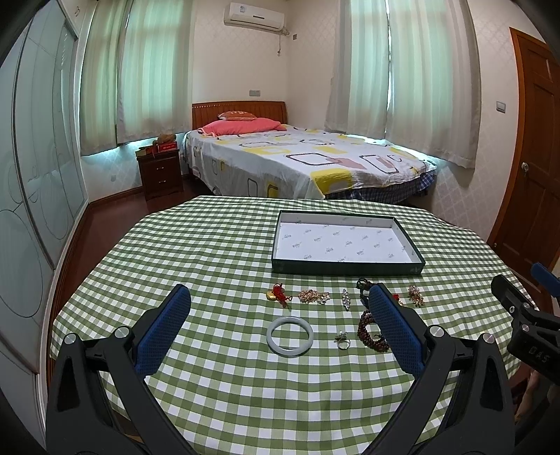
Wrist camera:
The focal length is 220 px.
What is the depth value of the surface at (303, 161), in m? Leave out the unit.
0.93
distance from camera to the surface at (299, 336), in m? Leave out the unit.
0.29
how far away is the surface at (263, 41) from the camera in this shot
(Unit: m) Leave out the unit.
2.16
